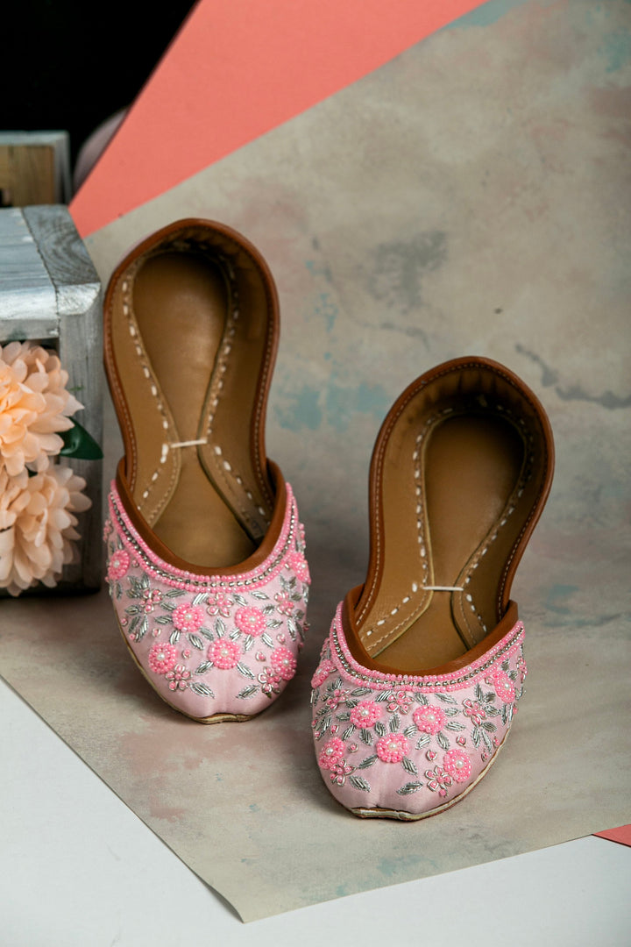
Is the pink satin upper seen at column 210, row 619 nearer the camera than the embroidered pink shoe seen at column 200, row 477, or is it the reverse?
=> the pink satin upper
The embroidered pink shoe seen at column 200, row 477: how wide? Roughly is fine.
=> 3 inches
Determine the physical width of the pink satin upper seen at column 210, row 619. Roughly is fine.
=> 3 inches
